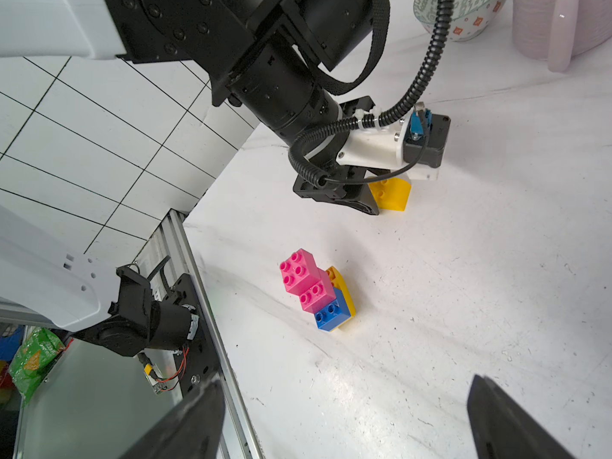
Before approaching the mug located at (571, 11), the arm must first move 8 in right and 5 in up.
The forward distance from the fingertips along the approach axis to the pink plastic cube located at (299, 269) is 7 in.
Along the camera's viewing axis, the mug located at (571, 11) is 10 in out.
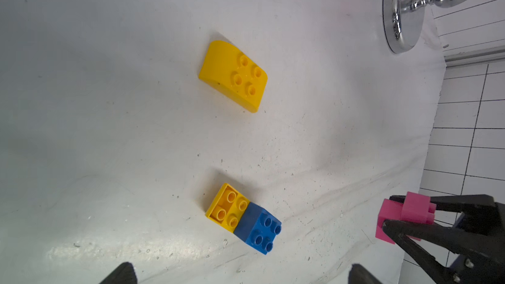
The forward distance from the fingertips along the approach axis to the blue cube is 3 in.
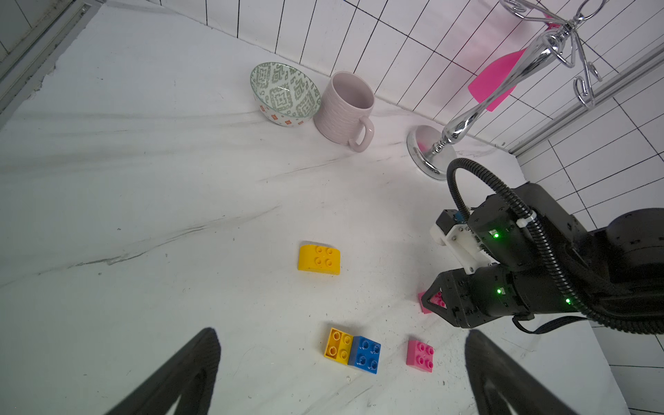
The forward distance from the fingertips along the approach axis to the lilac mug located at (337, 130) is 15 in.
